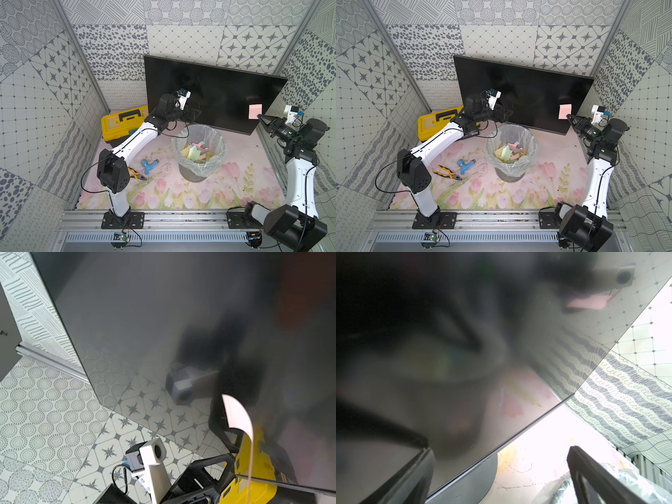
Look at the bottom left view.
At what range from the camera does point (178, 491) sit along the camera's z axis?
0.400 meters

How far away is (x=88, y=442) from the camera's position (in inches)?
39.69

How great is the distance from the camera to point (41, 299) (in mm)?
864

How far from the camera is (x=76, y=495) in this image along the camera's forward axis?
0.928 metres

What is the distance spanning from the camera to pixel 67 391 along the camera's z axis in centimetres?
107.8

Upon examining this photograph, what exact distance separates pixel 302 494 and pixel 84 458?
0.721 metres

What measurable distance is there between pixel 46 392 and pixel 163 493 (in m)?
0.775

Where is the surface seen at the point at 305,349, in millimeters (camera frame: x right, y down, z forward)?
(60, -12, 106)

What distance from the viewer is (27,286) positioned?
84.3cm

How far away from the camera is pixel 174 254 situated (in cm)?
10.7

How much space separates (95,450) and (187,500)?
72.7 cm

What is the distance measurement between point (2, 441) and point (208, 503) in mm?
832

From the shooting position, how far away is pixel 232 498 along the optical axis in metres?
0.667

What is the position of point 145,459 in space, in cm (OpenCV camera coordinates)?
(-2.8, 10.9, 39.0)

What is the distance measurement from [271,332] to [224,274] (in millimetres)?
31

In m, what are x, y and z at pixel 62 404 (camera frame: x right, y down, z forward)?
(-0.346, 0.094, 1.052)

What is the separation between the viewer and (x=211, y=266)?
0.100 m
